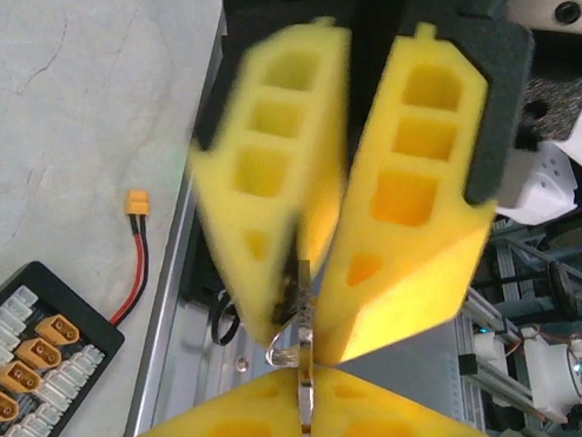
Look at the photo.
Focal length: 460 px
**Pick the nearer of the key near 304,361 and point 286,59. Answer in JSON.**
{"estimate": "key near 304,361"}

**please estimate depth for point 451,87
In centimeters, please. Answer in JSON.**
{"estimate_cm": 8.7}

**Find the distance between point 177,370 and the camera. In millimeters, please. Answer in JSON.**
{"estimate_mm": 307}

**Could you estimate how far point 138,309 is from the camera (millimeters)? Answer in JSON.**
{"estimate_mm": 298}

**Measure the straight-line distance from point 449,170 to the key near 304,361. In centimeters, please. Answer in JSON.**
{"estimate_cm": 4.0}

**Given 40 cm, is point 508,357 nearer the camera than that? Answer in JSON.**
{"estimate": false}

